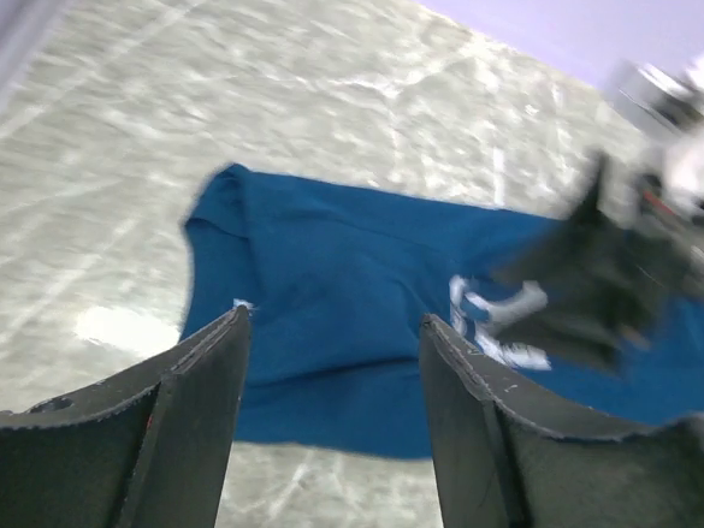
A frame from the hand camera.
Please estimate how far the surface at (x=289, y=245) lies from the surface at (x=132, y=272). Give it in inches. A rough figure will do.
5
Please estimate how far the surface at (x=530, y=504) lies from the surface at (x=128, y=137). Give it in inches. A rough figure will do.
17
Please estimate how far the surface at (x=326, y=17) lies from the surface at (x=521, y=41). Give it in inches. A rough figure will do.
10
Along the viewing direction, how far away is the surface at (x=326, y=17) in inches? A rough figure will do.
21
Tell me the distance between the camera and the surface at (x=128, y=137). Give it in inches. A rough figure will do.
16
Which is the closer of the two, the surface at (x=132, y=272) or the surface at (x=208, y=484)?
surface at (x=208, y=484)
